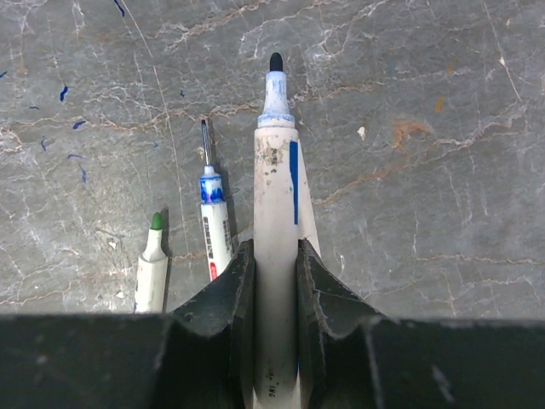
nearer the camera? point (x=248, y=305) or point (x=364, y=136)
Looking at point (x=248, y=305) and point (x=364, y=136), the camera sits closer to point (x=248, y=305).
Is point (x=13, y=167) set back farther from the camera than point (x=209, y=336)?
Yes.
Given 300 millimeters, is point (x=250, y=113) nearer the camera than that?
Yes.
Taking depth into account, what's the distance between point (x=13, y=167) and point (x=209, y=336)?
The 3D distance between point (x=13, y=167) and point (x=209, y=336) comes to 158 millimeters.
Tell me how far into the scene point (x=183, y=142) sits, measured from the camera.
From the lens, point (x=183, y=142) is about 161 millimeters away.
